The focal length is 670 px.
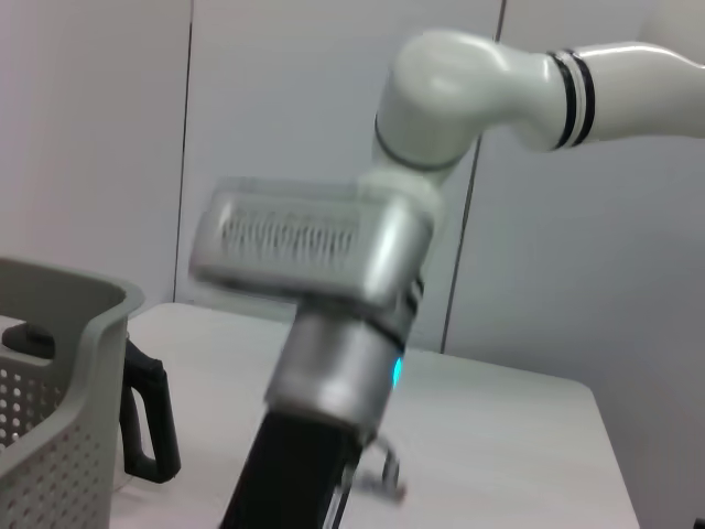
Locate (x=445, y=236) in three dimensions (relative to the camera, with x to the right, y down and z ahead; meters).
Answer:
(0.127, -0.041, 0.849)

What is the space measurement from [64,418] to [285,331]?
0.574 m

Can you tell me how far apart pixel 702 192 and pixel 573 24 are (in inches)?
9.63

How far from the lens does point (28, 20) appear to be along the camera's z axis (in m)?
0.587

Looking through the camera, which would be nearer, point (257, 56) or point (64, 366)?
point (64, 366)

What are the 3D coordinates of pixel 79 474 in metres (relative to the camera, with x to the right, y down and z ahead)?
(-0.131, 0.102, 0.335)

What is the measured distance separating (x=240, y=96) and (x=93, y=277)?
0.517m

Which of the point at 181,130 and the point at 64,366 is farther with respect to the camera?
the point at 181,130

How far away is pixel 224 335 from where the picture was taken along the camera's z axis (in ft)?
2.729

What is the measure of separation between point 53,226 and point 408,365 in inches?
16.72

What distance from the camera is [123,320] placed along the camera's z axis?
34.2 centimetres

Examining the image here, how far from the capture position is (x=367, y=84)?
32.37 inches

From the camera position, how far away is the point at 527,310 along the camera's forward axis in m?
0.852

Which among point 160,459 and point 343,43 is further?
point 343,43

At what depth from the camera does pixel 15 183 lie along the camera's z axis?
61.0 cm

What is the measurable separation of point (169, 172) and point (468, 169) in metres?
0.379

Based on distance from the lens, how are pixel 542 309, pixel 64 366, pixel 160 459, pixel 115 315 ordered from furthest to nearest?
pixel 542 309 > pixel 160 459 > pixel 64 366 > pixel 115 315

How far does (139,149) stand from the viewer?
2.589ft

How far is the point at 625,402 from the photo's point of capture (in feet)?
2.809

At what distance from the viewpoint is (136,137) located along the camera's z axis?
0.779 meters

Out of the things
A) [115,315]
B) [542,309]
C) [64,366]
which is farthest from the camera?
[542,309]

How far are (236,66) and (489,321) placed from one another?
0.455 m

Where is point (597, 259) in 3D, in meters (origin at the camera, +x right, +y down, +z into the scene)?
(0.307, -0.012, 0.823)
